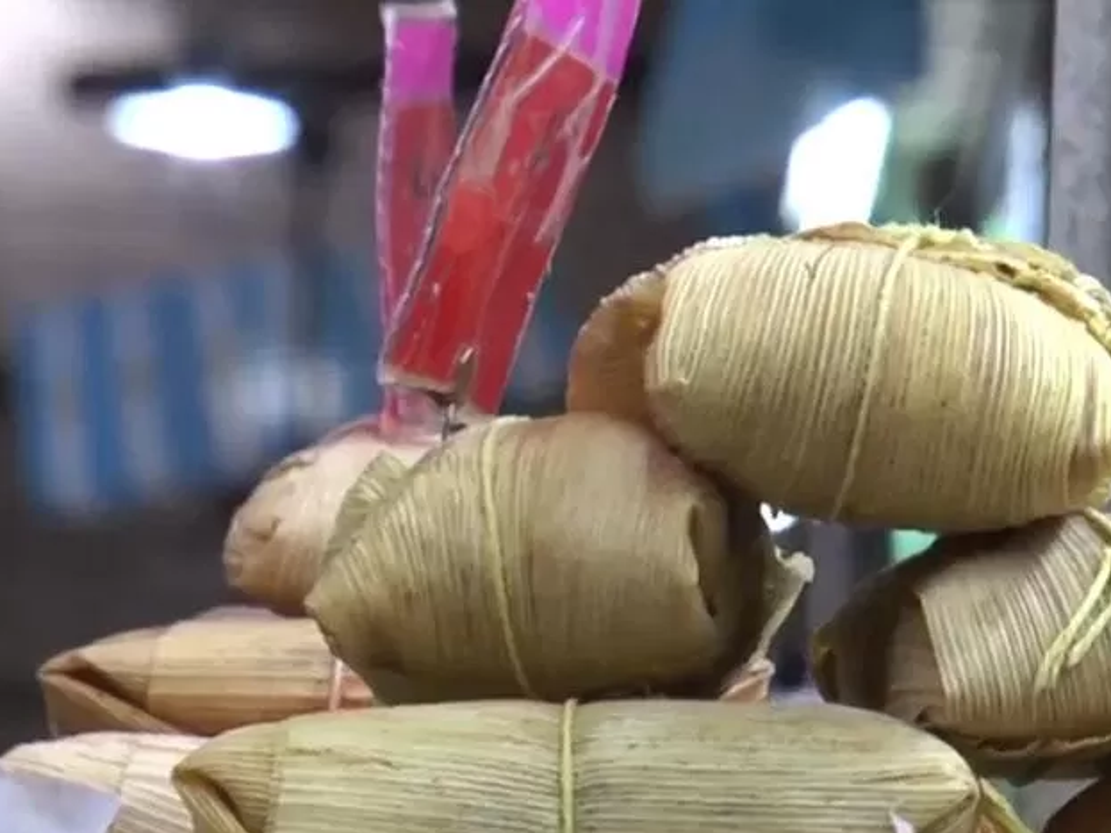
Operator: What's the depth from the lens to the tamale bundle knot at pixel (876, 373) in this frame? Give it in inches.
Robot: 23.3 in.
